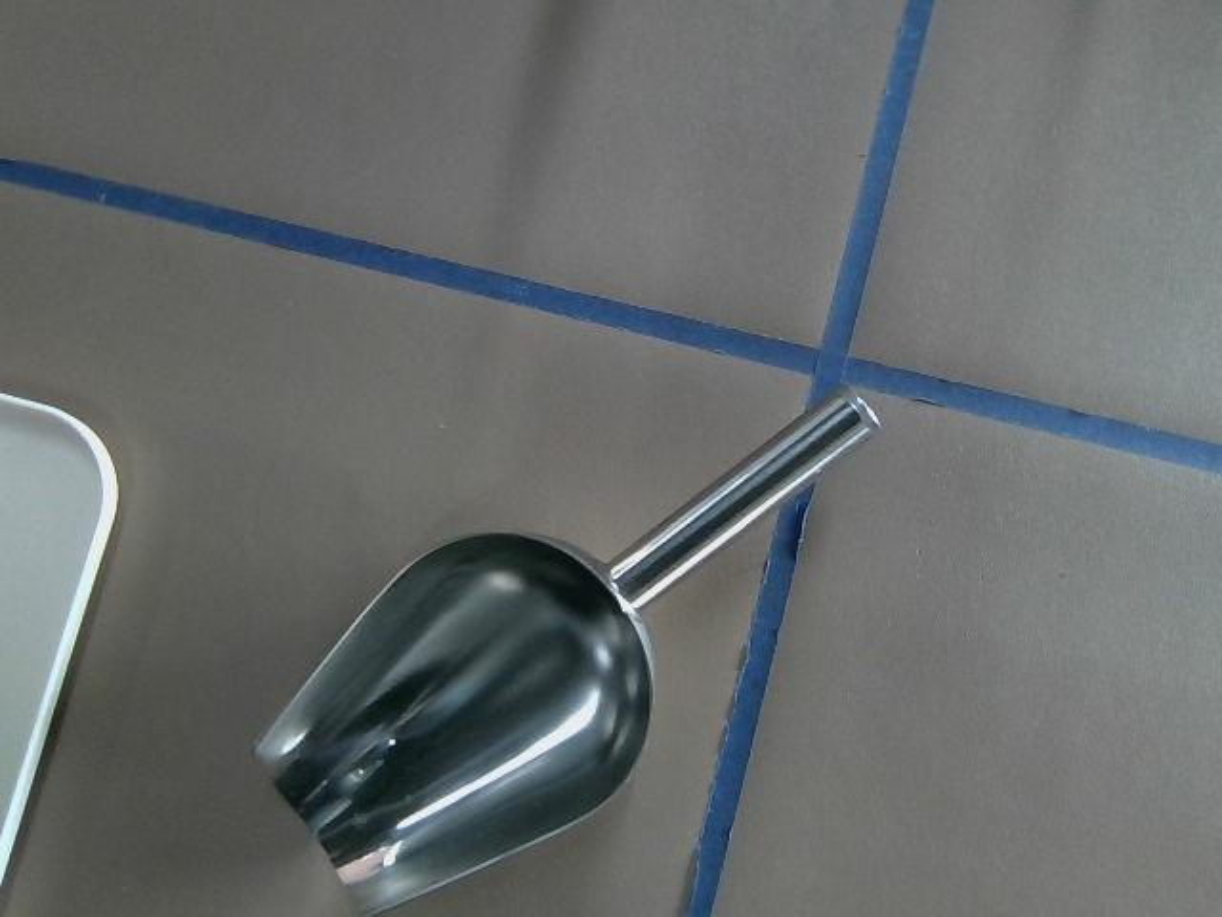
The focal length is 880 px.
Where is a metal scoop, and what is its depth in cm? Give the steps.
Pixel: (472, 717)
Opposite edges: (303, 819), (811, 480)
Span in pixels = sqrt((811 - 303)^2 + (819 - 480)^2) = 611 px
Actual span: about 20.6 cm
Depth = focal length * actual span / span in pixels = 880 * 20.6 / 611 = 29.7 cm
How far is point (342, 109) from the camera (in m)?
0.342
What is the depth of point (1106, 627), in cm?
30.9
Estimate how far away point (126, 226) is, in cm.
34.2
